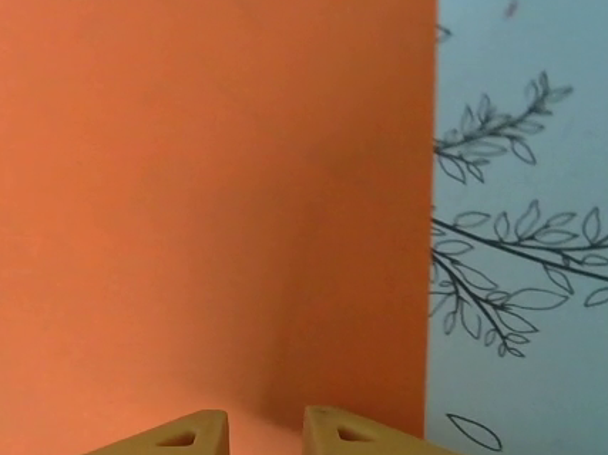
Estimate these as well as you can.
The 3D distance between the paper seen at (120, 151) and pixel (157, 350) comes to 3.8 centimetres.
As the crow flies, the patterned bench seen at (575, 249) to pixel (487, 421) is 2.9 centimetres.
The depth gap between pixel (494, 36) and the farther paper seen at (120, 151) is 2.4 centimetres.
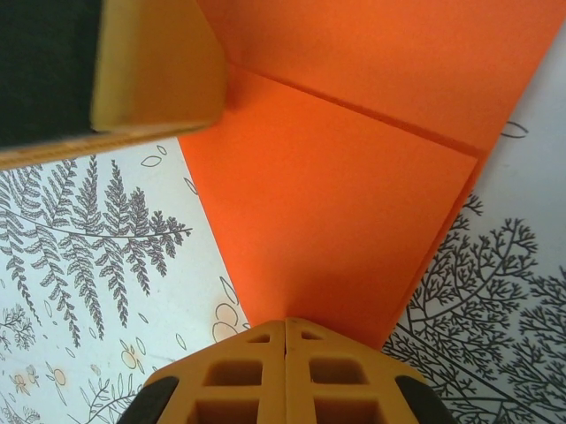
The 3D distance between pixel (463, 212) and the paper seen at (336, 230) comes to 2.7 centimetres.
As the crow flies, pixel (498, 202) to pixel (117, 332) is 13.5 centimetres.
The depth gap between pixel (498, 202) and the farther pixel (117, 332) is 6.7 centimetres.
